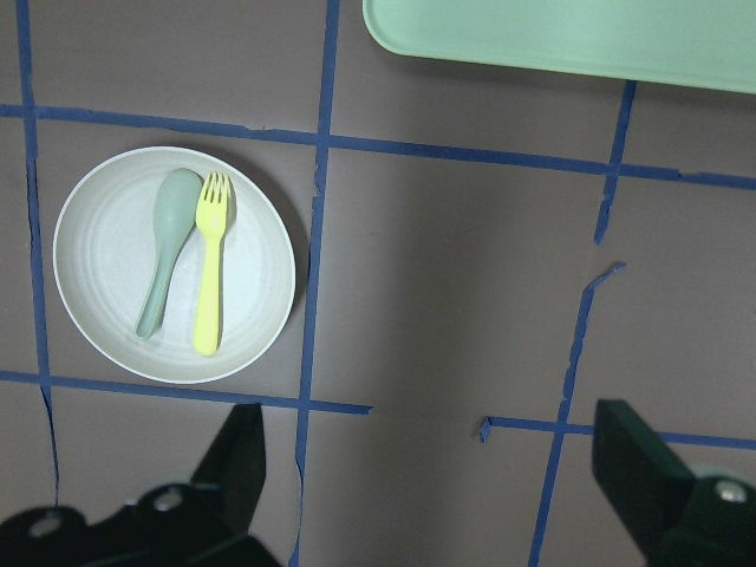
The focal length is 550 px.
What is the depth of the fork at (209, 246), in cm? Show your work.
Physical span ≈ 15.6 cm
Opposite edges: (202, 354), (214, 173)
Apparent span = √((214 - 202)² + (354 - 173)²) = 181 px
Depth = focal length · physical span / apparent span = 550 · 15.6 / 181 = 47.4 cm
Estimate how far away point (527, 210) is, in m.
0.46
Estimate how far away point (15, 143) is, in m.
0.45
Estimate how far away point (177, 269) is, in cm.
47.7
